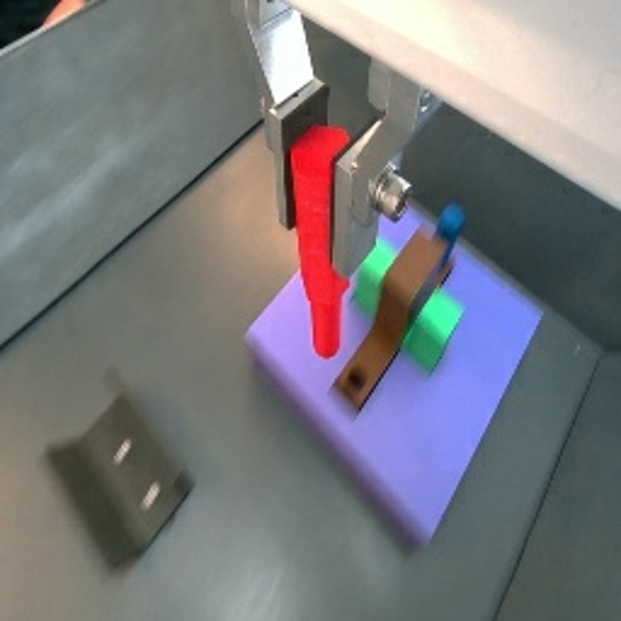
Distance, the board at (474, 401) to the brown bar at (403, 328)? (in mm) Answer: around 92mm
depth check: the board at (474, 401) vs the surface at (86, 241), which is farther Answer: the surface at (86, 241)
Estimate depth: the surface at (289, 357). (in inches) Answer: around 15.4in
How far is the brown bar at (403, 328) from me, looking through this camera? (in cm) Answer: around 35.9cm
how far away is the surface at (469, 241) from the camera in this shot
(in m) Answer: around 0.516m
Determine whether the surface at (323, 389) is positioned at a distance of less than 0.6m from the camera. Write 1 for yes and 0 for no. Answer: 1
